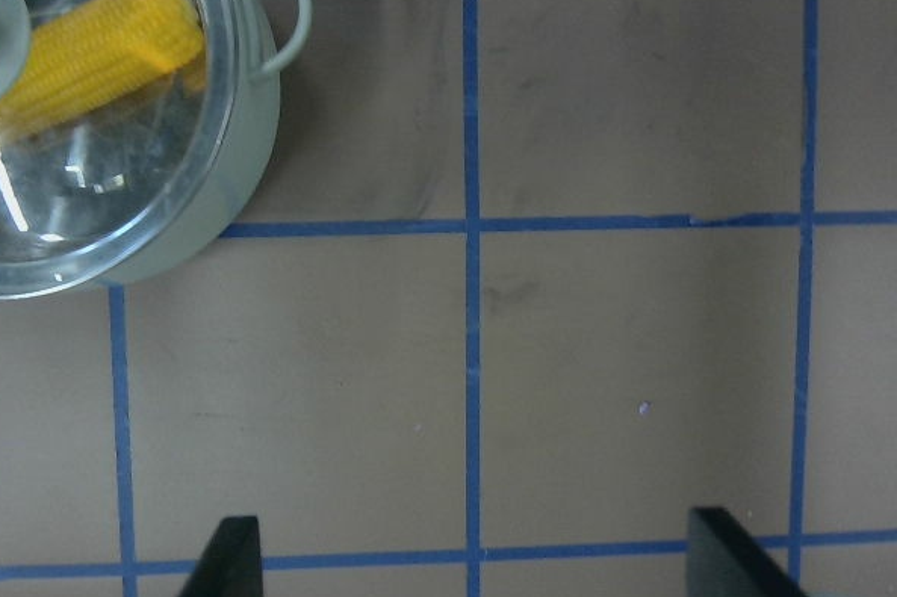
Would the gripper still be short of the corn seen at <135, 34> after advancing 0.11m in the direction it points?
Yes.

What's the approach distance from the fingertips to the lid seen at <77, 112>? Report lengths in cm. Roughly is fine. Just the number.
21

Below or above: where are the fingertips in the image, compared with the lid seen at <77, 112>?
Below.

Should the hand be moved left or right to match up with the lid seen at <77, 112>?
left

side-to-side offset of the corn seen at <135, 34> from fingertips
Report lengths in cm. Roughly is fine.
15 to the left

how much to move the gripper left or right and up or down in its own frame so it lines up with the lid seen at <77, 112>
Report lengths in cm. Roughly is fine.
19 to the left, 12 up

